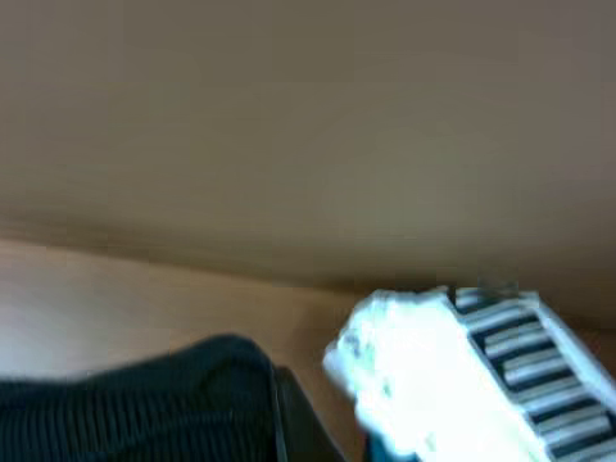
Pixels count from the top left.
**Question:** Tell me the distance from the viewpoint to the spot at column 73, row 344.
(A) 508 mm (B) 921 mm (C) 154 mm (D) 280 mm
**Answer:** (A)

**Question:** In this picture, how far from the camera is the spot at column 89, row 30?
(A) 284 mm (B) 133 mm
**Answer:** (A)

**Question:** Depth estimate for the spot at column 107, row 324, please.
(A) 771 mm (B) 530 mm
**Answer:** (B)

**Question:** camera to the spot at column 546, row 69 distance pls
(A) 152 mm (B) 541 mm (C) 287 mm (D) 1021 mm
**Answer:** (C)

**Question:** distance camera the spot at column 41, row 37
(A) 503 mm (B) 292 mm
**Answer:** (B)

